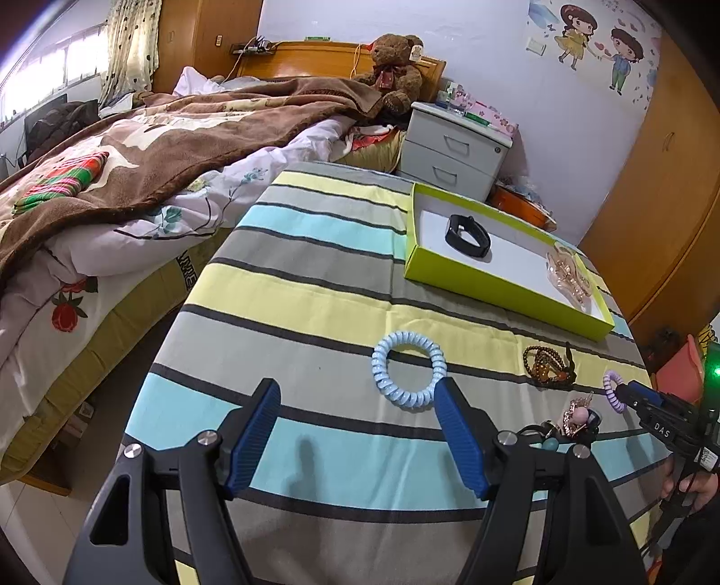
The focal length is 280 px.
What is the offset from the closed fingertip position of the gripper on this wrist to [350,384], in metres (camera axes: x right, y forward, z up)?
(-0.003, 0.035, -0.011)

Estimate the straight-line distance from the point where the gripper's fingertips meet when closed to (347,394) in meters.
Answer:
0.035

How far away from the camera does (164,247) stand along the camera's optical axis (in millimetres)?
348

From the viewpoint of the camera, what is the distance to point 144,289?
0.375m

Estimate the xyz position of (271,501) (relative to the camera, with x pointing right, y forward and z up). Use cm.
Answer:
(-4.3, 11.2, -9.8)

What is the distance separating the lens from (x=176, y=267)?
0.426 metres

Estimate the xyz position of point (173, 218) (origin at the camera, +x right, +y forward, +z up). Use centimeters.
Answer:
(-28.6, 35.0, 14.3)

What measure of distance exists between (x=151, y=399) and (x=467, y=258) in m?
0.306

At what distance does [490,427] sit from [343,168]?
1.313 ft

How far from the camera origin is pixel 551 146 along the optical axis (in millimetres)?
955

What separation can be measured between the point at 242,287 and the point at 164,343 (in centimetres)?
7.3

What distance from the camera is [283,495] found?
0.379 feet

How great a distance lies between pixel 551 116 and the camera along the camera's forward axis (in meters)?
0.858

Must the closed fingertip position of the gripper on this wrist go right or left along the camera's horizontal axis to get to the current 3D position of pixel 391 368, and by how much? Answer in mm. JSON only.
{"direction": "right", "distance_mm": 23}

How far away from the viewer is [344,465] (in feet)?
0.436

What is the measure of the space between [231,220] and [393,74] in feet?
3.383

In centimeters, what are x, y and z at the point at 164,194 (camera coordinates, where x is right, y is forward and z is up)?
(-31.7, 34.8, 19.1)

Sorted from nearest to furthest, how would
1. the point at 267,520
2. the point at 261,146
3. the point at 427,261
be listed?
the point at 267,520, the point at 427,261, the point at 261,146

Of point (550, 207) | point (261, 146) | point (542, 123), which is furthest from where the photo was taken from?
point (550, 207)

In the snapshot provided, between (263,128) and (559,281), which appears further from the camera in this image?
(263,128)

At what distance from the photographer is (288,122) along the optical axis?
2.174 ft

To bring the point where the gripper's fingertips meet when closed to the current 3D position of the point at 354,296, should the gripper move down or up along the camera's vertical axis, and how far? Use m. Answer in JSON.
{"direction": "up", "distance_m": 0.045}

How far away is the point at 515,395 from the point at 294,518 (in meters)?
0.175

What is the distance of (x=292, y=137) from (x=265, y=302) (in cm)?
60.5

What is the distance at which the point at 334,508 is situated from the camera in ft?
0.380

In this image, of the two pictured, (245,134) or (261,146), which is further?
(245,134)

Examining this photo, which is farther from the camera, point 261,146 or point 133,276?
point 261,146
